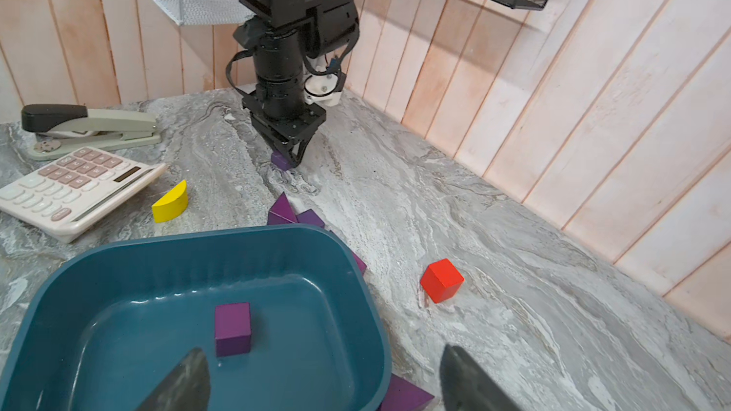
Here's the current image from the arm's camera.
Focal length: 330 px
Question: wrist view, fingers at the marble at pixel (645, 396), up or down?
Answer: Down.

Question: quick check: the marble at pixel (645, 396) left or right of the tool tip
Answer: Right.

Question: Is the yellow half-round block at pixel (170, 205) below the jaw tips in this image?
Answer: No.

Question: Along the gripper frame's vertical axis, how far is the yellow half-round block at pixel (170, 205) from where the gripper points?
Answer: Down 0.107 m.

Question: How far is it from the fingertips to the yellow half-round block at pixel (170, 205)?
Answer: 0.341 m.

